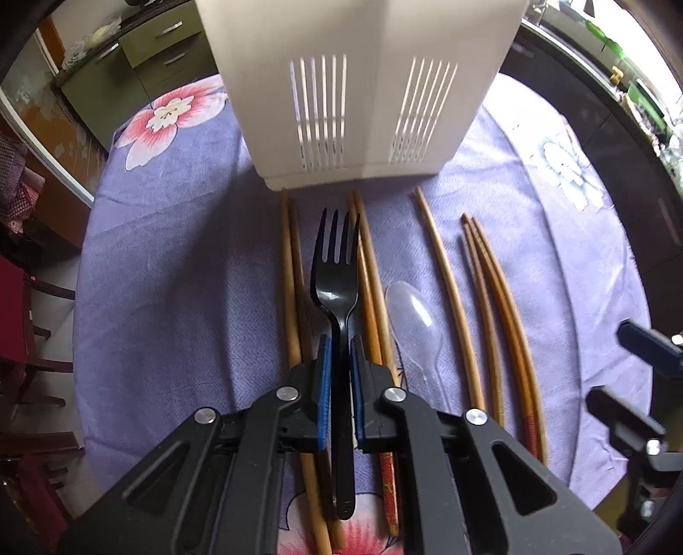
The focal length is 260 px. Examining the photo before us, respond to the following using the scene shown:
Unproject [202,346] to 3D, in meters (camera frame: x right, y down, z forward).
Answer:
(-0.081, 0.040, 0.138)

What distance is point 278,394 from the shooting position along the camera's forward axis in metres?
0.08

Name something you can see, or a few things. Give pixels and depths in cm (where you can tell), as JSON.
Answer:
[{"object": "white slotted utensil holder", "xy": [354, 85], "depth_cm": 9.5}, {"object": "clear plastic spoon", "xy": [411, 312]}, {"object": "black plastic fork", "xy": [336, 290], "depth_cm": 13.5}]

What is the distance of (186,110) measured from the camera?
0.21 metres

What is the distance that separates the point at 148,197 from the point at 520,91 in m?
0.48

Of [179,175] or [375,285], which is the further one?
[179,175]

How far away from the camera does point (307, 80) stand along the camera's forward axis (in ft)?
0.29

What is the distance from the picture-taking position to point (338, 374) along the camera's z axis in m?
0.11

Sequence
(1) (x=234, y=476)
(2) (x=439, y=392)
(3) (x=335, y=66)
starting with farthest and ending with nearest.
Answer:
(2) (x=439, y=392) → (3) (x=335, y=66) → (1) (x=234, y=476)

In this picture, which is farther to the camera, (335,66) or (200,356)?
(200,356)

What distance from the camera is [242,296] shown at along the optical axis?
0.483 ft

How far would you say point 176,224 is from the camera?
0.16m

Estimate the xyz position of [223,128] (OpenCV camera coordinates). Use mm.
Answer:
(-104, -136, 192)

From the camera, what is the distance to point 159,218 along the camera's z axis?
0.16 metres

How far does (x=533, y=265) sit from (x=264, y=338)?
0.19 meters

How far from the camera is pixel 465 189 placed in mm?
174

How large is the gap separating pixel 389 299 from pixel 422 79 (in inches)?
4.70
